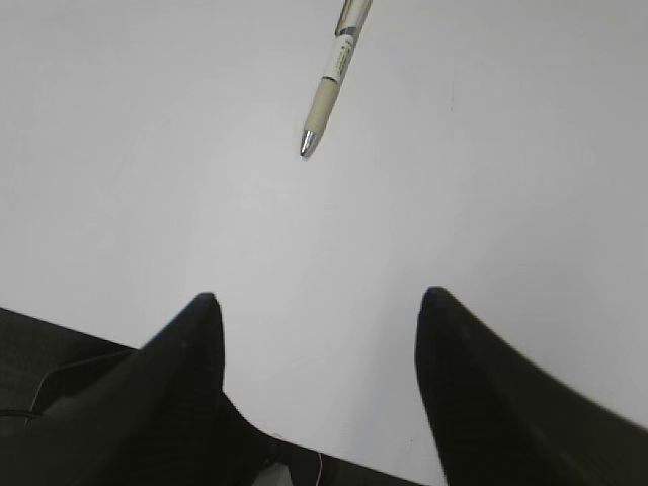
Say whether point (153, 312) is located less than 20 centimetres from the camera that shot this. no
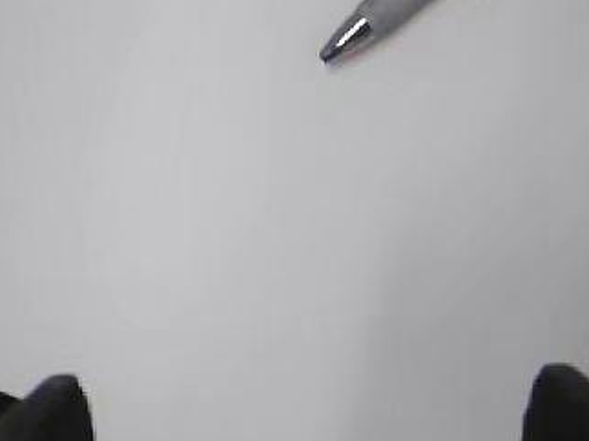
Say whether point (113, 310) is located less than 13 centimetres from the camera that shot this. no
